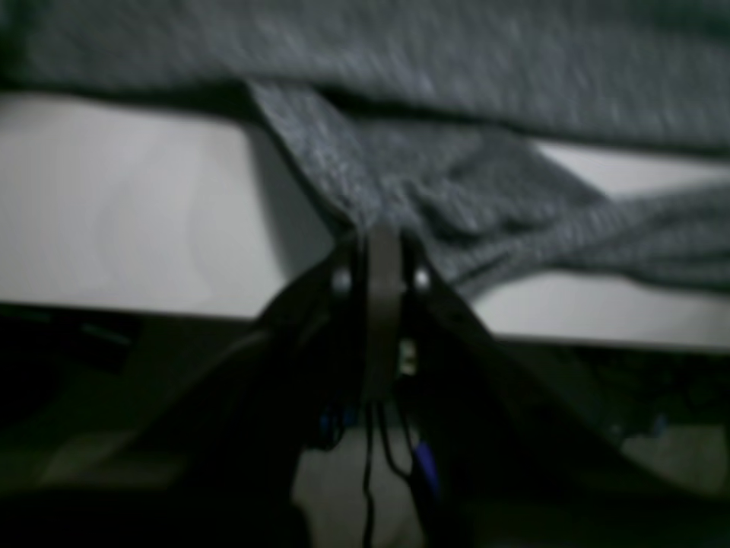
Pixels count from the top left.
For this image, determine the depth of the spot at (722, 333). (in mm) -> 207 millimetres.
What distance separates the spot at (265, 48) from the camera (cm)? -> 14 centimetres.
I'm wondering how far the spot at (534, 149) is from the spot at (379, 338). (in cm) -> 11 centimetres.
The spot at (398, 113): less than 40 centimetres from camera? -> Yes.
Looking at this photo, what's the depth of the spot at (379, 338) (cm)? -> 10 centimetres.
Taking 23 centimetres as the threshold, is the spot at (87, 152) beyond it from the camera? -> No.
